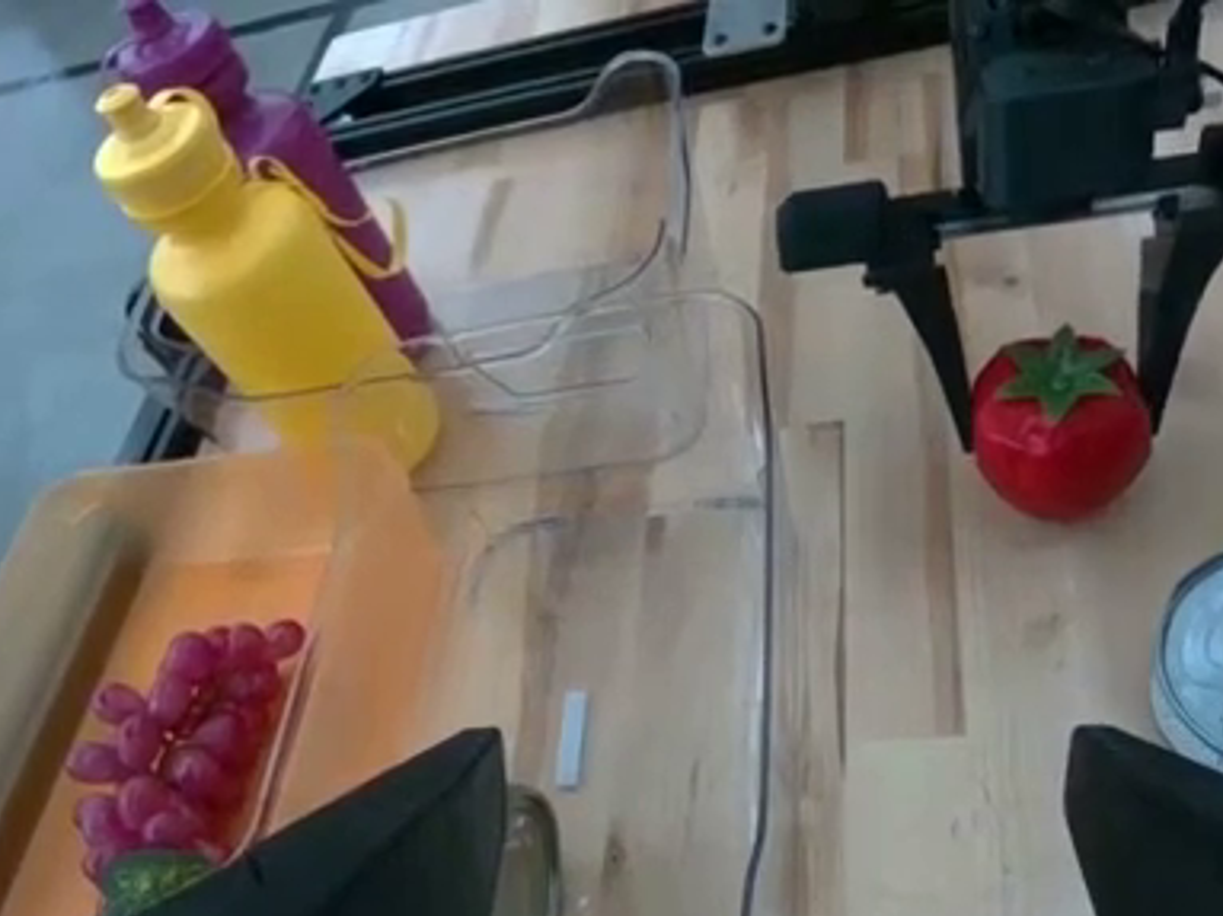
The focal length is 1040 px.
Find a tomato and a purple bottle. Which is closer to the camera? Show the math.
Tomato: at (1061, 416), depth: about 35.7 cm
Purple bottle: at (174, 52), depth: about 42.2 cm
Comparison: 35.7 < 42.2
Answer: tomato
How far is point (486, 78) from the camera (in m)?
0.695
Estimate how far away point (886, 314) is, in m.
0.491
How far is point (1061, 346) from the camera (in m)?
0.374
